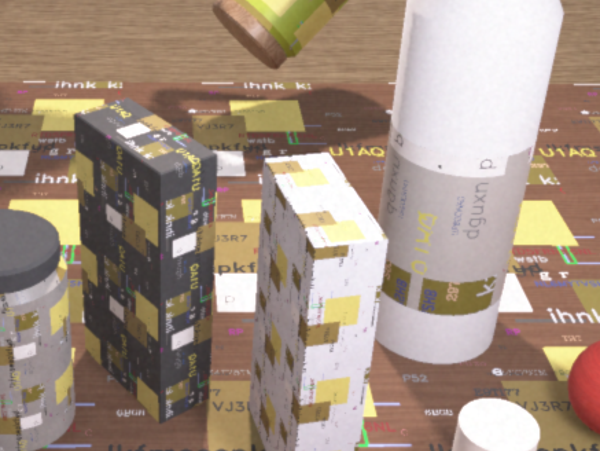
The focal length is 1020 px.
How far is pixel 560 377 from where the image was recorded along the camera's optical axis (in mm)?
694

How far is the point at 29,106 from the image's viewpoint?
0.976 meters

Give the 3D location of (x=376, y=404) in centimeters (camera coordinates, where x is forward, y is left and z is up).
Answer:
(65.5, -4.8, -11.3)

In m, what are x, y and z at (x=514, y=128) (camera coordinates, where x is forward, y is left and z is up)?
(0.608, -0.123, 0.056)

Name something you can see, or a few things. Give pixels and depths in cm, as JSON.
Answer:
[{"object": "box", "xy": [147, 253], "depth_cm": 56.6}]

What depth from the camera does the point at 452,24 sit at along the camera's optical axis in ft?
1.888

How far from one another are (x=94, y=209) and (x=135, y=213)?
4.9 cm

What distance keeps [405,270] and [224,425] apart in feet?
0.499

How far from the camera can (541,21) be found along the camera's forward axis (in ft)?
1.898

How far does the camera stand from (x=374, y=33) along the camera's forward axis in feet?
9.353

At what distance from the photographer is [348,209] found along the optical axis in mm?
509

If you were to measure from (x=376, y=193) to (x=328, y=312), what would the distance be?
0.385 meters

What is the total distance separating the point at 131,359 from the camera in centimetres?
62.6

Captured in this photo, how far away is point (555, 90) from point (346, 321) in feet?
2.115

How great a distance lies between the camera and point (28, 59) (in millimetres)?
2571
